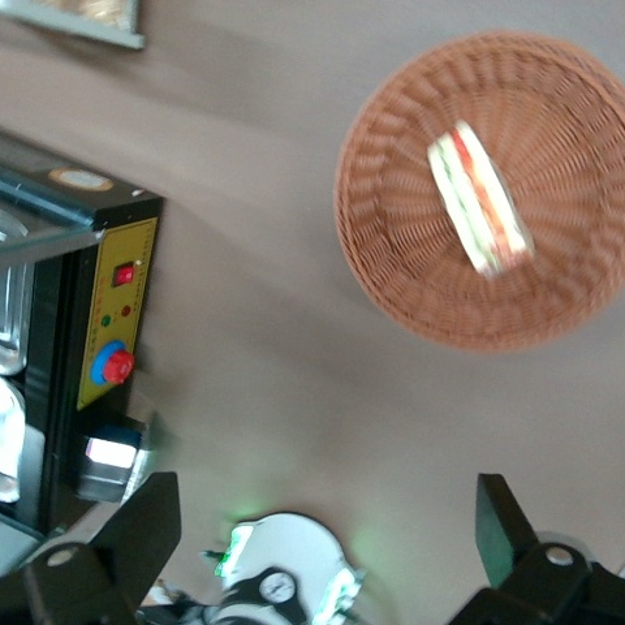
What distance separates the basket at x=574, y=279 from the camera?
507 mm

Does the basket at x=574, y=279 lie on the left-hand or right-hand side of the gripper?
right

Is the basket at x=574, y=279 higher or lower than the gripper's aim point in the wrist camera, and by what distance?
up by 35 mm

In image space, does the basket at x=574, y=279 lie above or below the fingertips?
above

